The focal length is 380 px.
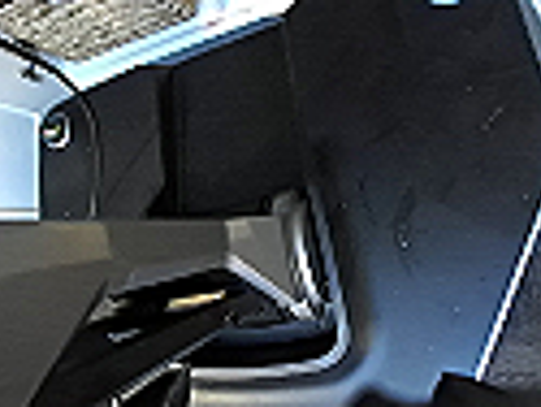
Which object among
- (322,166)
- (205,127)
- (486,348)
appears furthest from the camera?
(205,127)

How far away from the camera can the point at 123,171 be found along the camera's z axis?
1.671 ft

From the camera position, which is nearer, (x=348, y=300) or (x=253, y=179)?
(x=348, y=300)

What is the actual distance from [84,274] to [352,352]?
0.306m

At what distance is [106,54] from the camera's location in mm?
766

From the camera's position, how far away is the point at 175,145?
51.7cm

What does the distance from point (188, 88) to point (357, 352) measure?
412 millimetres

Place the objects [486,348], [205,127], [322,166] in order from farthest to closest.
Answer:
[205,127], [322,166], [486,348]

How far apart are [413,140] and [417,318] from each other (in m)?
0.174

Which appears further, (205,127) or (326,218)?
(205,127)

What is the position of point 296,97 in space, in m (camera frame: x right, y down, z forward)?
(0.030, -0.123, 0.443)

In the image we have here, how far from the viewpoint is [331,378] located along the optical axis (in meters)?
0.376

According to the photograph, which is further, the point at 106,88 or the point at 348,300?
the point at 106,88

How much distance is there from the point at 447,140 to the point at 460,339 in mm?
187

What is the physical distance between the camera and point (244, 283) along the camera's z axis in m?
0.273

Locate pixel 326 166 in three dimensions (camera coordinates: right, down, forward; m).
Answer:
(0.061, -0.040, 0.415)

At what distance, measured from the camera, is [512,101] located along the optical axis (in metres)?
0.367

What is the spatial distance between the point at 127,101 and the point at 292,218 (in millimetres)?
335

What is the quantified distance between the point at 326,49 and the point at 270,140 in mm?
123

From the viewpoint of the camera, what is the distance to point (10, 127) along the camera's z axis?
66.0cm

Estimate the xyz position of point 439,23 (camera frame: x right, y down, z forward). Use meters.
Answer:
(0.173, -0.185, 0.398)

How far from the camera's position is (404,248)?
0.376 meters

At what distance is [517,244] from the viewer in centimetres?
34.7
